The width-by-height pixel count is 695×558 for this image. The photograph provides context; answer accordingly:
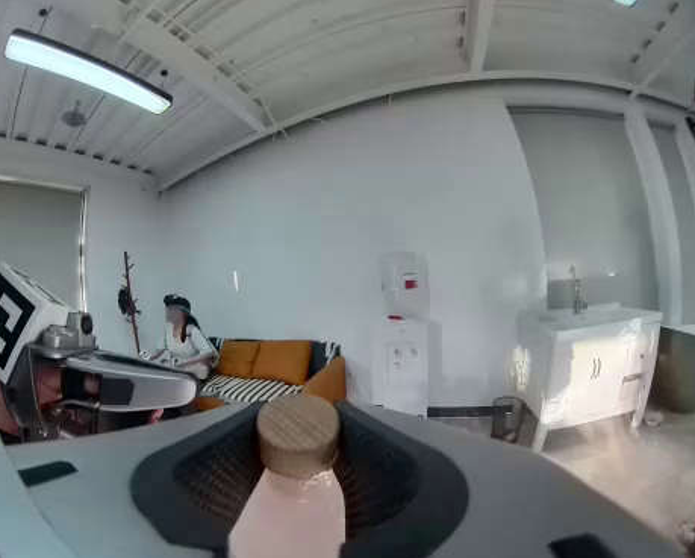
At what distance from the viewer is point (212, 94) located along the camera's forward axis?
1.349m

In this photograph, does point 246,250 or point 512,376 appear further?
point 246,250

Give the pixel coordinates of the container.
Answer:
[286, 517]

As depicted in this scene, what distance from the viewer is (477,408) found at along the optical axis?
1.615 m

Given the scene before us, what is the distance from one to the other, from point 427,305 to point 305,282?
104.1cm

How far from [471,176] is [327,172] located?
47.19 inches

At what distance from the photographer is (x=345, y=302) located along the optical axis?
1.911 m

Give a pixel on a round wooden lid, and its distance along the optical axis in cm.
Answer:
[299,432], 7.8 cm

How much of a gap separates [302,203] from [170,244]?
2.078m

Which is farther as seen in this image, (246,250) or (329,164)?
(246,250)

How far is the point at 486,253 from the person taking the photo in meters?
1.639

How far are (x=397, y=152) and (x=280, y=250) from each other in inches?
53.09

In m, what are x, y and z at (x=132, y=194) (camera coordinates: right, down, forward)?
(-2.754, -1.174, 2.117)

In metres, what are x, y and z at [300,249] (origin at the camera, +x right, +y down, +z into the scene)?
(-0.420, -0.272, 2.030)

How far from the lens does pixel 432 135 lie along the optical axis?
5.716ft

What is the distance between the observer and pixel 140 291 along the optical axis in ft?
7.167

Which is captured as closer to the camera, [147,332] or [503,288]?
[503,288]

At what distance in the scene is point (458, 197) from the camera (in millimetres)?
1699

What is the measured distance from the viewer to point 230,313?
2229 millimetres
